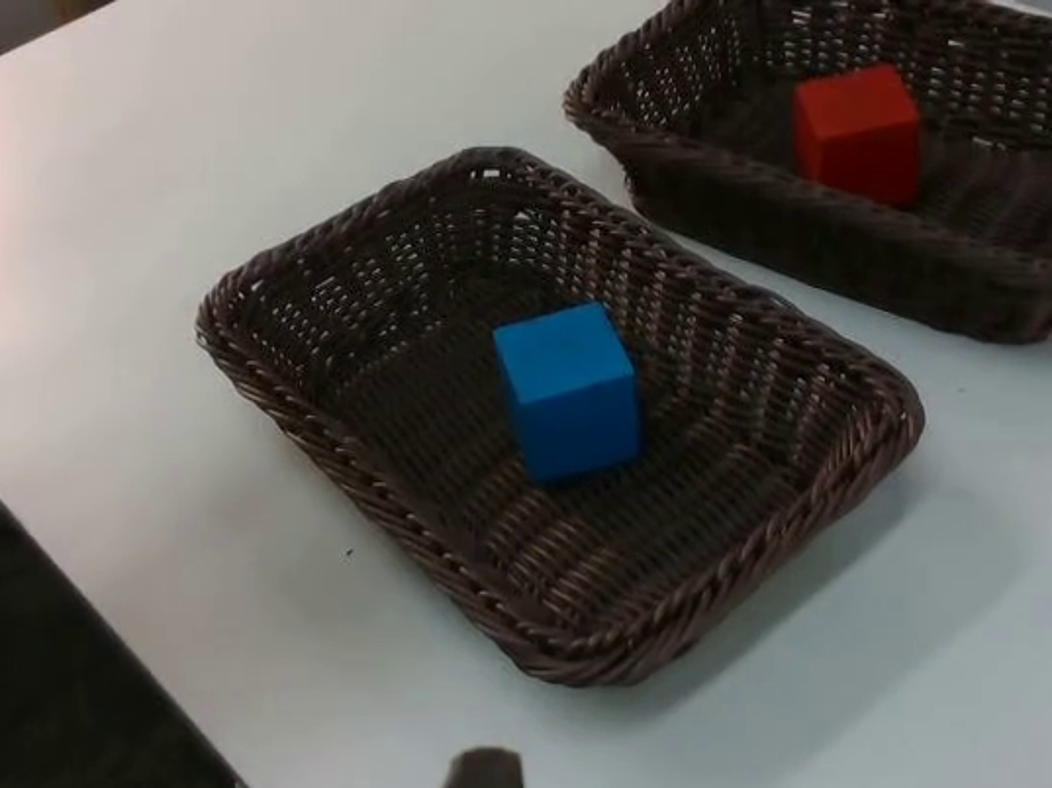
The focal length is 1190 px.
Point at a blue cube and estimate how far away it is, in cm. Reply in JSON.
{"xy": [569, 371], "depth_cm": 48.9}
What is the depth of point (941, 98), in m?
0.650
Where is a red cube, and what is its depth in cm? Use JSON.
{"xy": [860, 116], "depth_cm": 57.4}
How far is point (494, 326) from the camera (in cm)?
59.0
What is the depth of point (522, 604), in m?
0.444
